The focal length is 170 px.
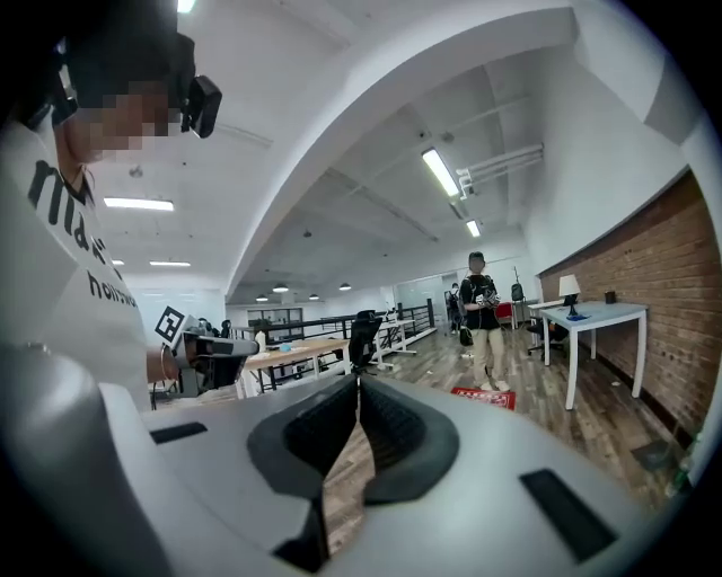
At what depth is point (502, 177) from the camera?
7.514 feet

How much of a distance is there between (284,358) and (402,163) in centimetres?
323.9

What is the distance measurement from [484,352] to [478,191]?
8.922 ft

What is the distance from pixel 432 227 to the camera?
484.8 centimetres

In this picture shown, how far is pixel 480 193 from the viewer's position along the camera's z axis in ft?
7.934

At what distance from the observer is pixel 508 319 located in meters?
4.194

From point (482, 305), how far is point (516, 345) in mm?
2344

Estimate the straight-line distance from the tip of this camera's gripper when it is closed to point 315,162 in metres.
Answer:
1.396

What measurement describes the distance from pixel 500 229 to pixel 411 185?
369.7 centimetres

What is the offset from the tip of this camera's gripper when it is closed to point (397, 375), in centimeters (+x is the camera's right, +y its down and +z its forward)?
(59.5, 125.7, 237.0)

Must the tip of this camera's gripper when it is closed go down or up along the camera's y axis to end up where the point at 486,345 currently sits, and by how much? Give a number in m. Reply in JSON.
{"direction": "down", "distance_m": 0.547}

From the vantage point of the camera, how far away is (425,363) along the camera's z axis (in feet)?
9.298

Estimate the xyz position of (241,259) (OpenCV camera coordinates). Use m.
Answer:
(-2.003, -0.551, 2.539)

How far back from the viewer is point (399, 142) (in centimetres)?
198.6

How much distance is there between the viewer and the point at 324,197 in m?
3.060

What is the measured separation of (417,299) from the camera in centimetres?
573.2

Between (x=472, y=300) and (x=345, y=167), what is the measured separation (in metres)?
2.686

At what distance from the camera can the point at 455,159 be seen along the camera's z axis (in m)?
2.135

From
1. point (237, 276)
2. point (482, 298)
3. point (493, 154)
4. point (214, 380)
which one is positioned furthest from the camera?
point (237, 276)

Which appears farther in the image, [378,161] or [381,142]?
[378,161]

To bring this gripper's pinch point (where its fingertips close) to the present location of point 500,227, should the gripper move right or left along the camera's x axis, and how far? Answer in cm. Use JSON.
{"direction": "right", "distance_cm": 442.8}

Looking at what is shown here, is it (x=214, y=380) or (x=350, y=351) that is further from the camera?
(x=350, y=351)

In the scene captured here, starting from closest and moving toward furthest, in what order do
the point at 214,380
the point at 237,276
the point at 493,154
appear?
1. the point at 214,380
2. the point at 493,154
3. the point at 237,276

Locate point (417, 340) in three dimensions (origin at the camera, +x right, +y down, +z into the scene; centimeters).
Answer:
(170.5, 144.0, 477.7)

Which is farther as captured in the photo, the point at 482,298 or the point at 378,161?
the point at 378,161

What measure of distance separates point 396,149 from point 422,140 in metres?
0.411

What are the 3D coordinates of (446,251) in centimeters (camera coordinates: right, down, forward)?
(304.2, -142.4, 557.0)
